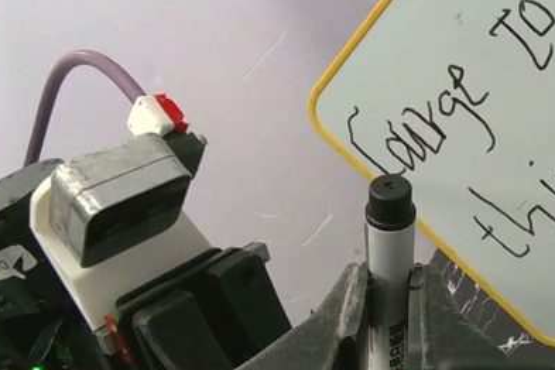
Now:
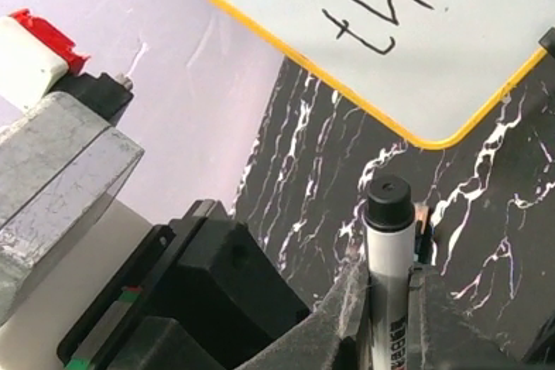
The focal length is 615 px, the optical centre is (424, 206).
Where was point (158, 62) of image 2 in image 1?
[338, 230]
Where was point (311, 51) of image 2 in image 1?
[458, 246]
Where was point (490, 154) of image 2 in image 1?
out of view
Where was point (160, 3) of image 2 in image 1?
[349, 184]
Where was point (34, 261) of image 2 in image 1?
moved
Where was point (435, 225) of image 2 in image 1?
out of view
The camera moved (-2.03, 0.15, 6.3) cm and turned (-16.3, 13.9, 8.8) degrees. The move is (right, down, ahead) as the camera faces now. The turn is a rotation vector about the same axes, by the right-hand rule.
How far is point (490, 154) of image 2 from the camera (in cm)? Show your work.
In image 1: out of view, so can't triangulate
Depth by eye ≈ 42.7 cm
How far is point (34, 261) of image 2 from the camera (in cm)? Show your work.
In image 1: it moved, so can't triangulate
Depth by eye ≈ 12.0 cm
